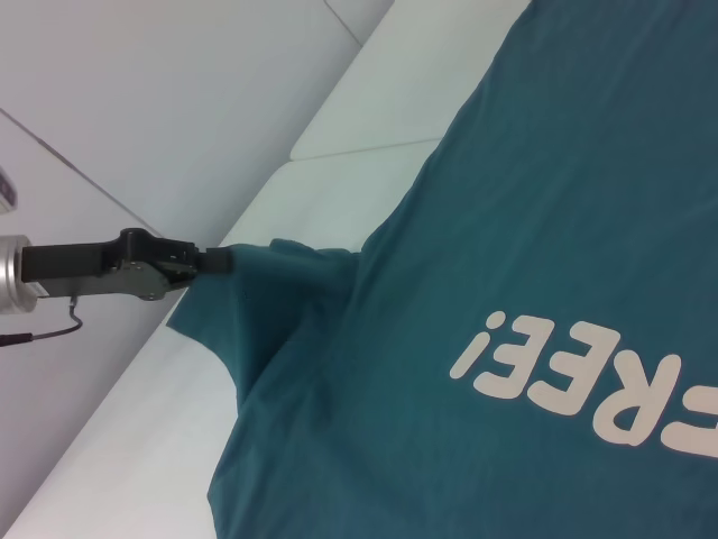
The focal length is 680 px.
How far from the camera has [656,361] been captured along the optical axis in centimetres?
32.4

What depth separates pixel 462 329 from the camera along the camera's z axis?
17.10 inches

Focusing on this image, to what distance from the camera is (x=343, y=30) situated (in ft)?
3.16

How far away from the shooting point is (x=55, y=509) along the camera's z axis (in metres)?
0.71

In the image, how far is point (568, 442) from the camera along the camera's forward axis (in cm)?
33.0

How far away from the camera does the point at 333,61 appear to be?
0.96m

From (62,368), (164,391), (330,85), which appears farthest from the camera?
(330,85)

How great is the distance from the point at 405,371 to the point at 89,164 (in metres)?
0.53

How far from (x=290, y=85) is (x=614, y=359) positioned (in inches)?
27.38

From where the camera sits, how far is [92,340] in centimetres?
82.8

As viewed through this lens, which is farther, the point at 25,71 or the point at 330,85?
the point at 330,85

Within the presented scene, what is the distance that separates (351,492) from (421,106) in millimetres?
431

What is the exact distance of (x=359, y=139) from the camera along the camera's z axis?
768 mm

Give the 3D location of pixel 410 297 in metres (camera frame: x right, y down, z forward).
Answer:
(0.033, 0.019, 0.497)

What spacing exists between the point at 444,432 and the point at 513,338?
6.8 centimetres

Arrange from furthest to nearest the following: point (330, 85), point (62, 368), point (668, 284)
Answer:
point (330, 85)
point (62, 368)
point (668, 284)

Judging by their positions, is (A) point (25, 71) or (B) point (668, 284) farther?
(A) point (25, 71)

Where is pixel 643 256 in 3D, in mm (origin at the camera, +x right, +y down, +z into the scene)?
(150, -8, 369)

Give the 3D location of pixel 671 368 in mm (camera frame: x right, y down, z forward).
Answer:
(141, 45, 316)

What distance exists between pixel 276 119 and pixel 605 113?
54.2 centimetres

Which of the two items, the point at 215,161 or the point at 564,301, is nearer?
the point at 564,301

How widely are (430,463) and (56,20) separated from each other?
653 millimetres

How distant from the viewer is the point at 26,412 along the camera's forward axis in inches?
31.27
